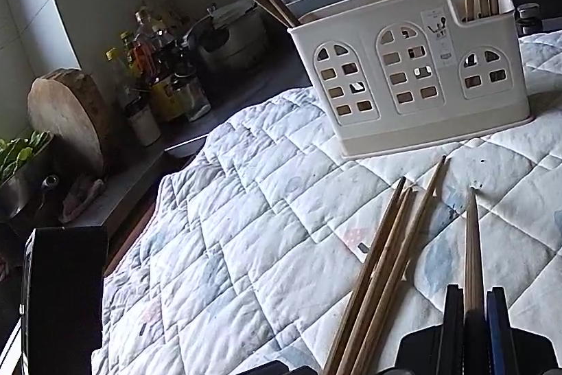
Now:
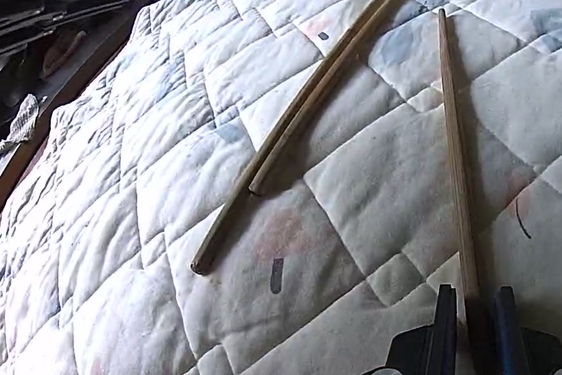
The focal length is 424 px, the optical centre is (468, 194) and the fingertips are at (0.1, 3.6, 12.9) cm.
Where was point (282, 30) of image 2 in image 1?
[319, 234]
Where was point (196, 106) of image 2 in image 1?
[253, 321]
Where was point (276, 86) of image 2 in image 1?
[331, 308]
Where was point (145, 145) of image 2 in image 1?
[208, 357]
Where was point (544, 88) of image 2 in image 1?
out of view
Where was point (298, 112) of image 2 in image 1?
[362, 344]
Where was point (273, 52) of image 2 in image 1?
[317, 265]
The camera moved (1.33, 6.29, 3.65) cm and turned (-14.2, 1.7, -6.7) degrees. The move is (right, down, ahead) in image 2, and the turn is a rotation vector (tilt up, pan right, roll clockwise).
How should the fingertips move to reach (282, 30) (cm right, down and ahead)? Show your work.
Match in image 1: (319, 234)
Lens distortion: too large to triangulate
Depth by eye ≈ 28.1 cm
Right of the camera ≈ -14.1 cm
Down from the camera ≈ -12.4 cm
From the fingertips = (right, down, depth) − fingertips = (-14.1, -12.4, 28.1) − (0.1, 3.6, 12.9) = (-14.2, -16.0, 15.2) cm
If I closed now, would that point be between the fingertips? no
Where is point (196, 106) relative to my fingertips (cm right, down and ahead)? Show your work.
Match in image 1: (253, 321)
Lens distortion: too large to triangulate
Depth by eye ≈ 23.5 cm
Right of the camera ≈ -18.1 cm
Down from the camera ≈ -5.8 cm
From the fingertips = (right, down, depth) − fingertips = (-18.1, -5.8, 23.5) − (0.1, 3.6, 12.9) = (-18.2, -9.4, 10.6) cm
If I closed now, would that point be between the fingertips? no
